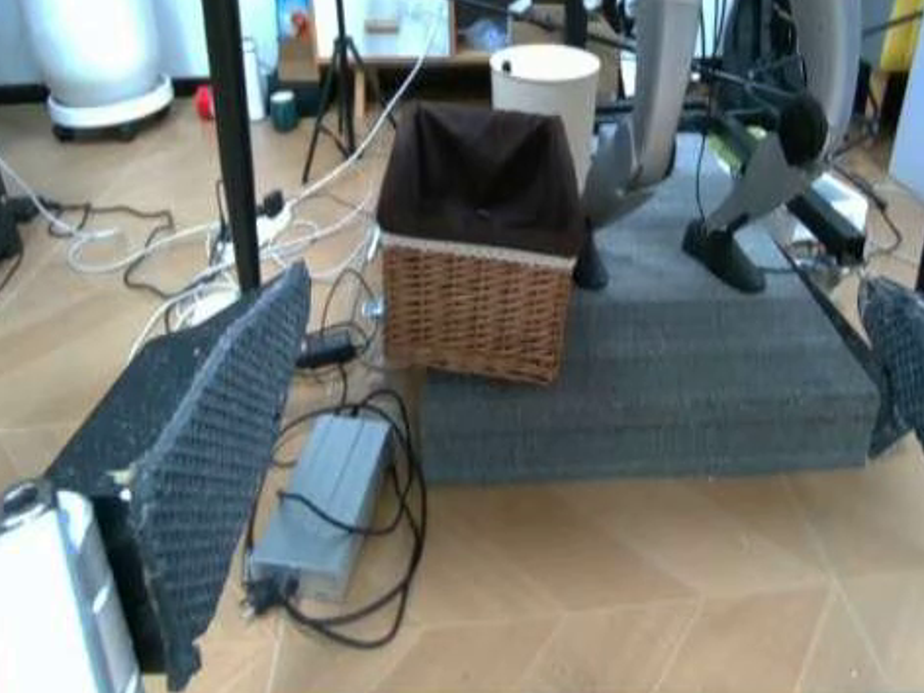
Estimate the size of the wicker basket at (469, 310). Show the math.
Actual size ≈ 29.3 cm
Endpoints: (385, 300), (565, 322)
Apparent size = √((565 − 385)² + (322 − 300)²) = 181 px
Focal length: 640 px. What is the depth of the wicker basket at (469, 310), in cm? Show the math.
Depth = focal length × actual size ÷ apparent size = 640 × 29.3 ÷ 181 = 103.6 cm
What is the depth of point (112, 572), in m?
0.070
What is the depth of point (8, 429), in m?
1.163
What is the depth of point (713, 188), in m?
1.648
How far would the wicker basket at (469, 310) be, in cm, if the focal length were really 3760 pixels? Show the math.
Depth = focal length × actual size ÷ apparent size = 3760 × 29.3 ÷ 181 = 608.7 cm
